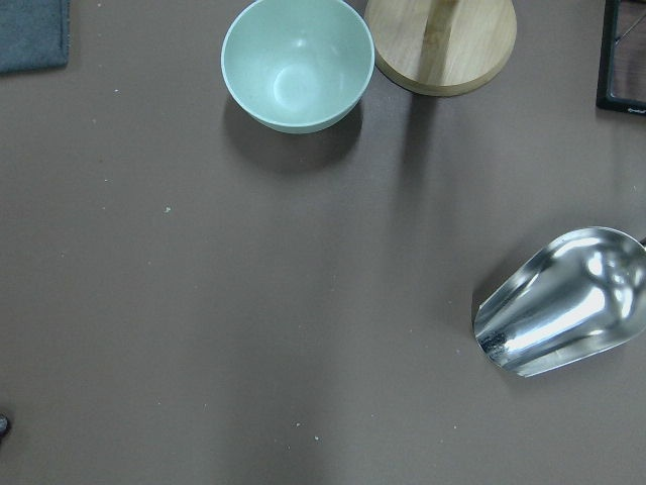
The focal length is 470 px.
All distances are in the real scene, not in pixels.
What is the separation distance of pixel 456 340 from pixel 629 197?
8.28 inches

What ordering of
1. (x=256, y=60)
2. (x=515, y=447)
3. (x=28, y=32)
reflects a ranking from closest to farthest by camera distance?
(x=515, y=447) < (x=256, y=60) < (x=28, y=32)

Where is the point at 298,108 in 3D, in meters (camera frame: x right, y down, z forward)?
(-0.025, -0.127, 0.448)

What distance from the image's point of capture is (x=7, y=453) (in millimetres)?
405

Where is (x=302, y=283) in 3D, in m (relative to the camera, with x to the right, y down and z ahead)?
(-0.020, 0.039, 0.426)

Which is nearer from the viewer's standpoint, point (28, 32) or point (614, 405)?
point (614, 405)

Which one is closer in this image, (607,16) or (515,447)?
(515,447)

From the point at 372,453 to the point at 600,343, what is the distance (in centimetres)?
20.7

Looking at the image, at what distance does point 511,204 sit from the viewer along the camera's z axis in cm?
43.4

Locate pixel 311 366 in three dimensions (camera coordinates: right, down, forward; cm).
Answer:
(-1.1, 11.0, 41.1)

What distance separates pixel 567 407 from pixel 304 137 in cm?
33.7

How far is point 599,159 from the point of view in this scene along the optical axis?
44.0 centimetres

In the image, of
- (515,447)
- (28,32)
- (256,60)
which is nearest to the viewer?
(515,447)

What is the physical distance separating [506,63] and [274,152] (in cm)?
24.6

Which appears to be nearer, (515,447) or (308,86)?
(515,447)

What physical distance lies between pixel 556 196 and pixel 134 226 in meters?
0.40

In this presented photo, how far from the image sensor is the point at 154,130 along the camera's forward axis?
460 mm

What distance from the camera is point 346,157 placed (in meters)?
0.45

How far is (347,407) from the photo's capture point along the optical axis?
403mm

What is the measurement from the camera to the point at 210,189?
447 millimetres

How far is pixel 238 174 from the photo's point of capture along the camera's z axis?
0.45 meters

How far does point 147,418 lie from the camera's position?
407mm

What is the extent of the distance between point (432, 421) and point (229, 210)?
10.31 inches
